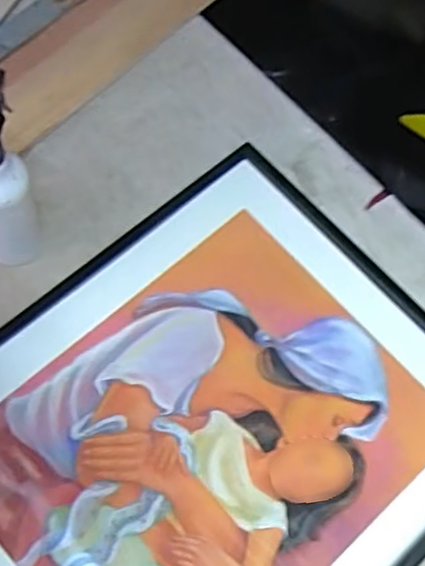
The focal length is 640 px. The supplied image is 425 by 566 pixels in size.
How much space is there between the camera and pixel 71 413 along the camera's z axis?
2.329 ft

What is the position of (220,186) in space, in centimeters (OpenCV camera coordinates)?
(0.9, -12.1, 85.4)

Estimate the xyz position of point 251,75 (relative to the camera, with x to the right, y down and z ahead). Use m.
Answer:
(0.053, -0.284, 0.950)

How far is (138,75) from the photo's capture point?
903 mm

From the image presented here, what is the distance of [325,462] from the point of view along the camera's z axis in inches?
28.39

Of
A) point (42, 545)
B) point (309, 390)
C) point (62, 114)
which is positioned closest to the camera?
point (42, 545)

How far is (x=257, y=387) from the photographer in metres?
0.753

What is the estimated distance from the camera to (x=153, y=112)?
89.5 centimetres

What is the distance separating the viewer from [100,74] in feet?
2.910

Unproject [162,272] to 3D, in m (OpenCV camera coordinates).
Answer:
(-0.062, -0.010, 0.797)

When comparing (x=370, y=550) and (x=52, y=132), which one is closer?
(x=370, y=550)

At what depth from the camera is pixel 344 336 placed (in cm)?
79.3

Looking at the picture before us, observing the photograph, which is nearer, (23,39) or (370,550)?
(370,550)

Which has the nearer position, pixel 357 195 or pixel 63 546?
pixel 63 546

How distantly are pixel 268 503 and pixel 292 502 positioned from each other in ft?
0.094

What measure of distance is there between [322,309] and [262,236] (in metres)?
0.123

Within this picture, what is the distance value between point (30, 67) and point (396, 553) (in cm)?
75.0

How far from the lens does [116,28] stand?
0.933 m

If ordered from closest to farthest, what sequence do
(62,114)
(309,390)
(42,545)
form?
(42,545)
(309,390)
(62,114)

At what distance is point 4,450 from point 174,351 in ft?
0.741

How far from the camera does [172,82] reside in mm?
916

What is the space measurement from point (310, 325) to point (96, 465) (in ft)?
1.015

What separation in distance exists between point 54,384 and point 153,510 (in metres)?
0.183
